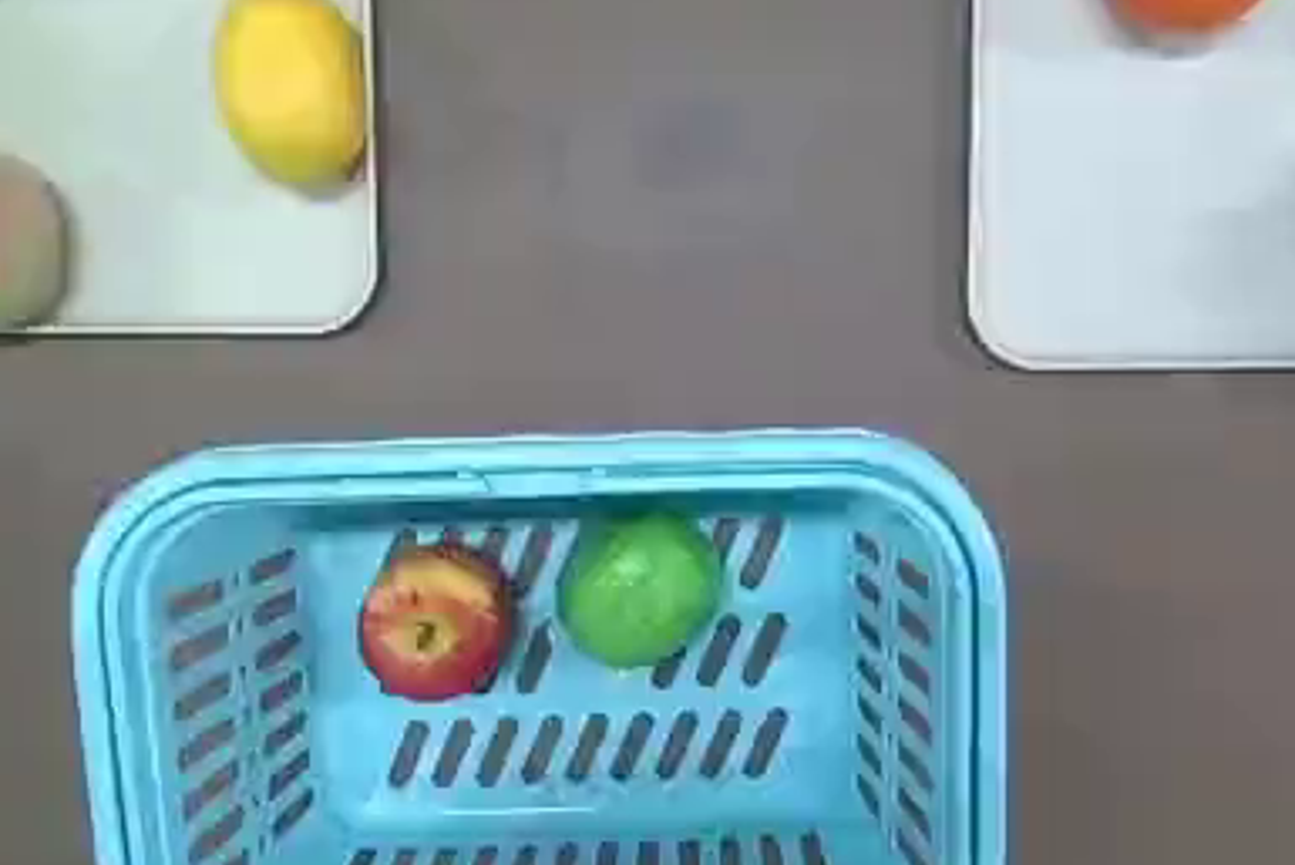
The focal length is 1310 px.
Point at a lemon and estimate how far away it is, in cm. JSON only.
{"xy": [287, 42], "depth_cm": 52.9}
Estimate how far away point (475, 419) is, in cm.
61.2
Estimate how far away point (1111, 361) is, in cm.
60.9
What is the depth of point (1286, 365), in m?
0.608
